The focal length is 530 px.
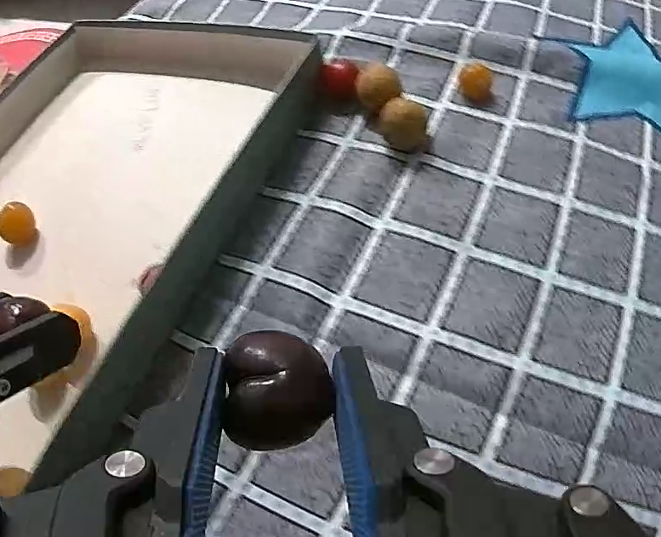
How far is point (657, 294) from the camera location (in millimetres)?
199

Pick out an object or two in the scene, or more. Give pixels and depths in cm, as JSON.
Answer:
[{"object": "grey checked cloth", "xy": [585, 265], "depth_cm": 21.3}]

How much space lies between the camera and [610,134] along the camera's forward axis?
24.9 centimetres

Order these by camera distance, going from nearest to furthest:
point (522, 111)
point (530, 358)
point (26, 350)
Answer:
point (26, 350), point (530, 358), point (522, 111)

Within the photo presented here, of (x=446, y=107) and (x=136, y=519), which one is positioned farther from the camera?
(x=446, y=107)

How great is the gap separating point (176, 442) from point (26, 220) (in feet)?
0.731

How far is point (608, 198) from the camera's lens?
0.228m

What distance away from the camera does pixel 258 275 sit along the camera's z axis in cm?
23.4

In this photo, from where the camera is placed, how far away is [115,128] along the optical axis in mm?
301

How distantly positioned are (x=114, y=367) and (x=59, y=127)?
0.208m

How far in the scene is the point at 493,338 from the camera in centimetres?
20.3

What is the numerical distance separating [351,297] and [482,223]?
6.9 centimetres

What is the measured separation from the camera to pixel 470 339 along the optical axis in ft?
0.669

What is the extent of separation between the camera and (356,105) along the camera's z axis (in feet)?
0.935

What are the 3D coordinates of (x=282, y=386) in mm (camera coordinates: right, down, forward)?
(-10, 25, 110)

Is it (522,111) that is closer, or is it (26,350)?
(26,350)

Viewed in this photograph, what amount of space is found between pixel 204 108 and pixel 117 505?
27.0cm

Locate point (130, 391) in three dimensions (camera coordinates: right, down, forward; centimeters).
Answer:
(-8.3, 5.3, 20.5)
